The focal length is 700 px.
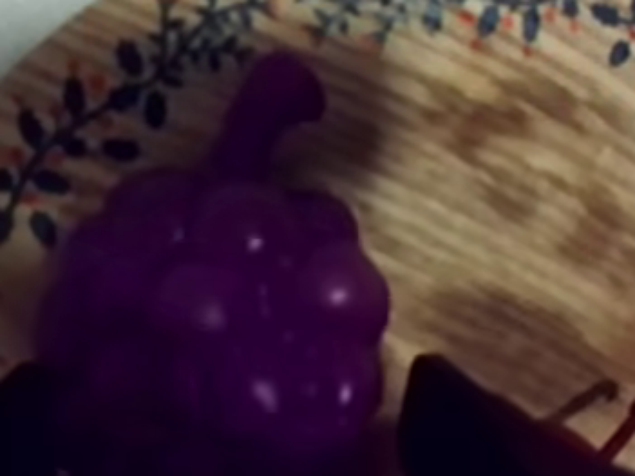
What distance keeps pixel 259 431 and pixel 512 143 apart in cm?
9.9

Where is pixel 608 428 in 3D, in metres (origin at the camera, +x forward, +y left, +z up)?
(0.183, -0.085, -0.053)

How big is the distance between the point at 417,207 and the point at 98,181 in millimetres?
74

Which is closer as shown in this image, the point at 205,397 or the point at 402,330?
the point at 205,397

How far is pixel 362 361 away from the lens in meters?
0.114

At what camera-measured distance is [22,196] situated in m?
0.143

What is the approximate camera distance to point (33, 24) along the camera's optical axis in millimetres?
150

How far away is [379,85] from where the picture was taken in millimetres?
158

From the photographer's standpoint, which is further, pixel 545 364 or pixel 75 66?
pixel 545 364

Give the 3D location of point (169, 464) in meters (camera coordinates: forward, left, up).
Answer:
(0.108, 0.023, -0.037)

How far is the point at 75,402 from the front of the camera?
0.113 m

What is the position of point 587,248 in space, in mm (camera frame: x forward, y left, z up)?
(175, -71, -3)

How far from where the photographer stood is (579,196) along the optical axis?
0.172 meters

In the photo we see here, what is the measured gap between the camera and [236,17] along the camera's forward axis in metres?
0.148

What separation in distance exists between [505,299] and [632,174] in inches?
1.91

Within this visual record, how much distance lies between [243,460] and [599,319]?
0.115 meters

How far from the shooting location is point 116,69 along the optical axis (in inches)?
5.67

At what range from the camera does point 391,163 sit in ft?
0.535

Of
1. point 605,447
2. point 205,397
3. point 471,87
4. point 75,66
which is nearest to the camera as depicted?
point 205,397

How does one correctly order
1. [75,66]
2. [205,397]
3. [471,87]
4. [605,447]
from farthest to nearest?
1. [605,447]
2. [471,87]
3. [75,66]
4. [205,397]

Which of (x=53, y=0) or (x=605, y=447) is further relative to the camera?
(x=605, y=447)

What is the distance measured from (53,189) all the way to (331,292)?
0.070 metres

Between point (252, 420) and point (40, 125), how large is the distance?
0.081 meters
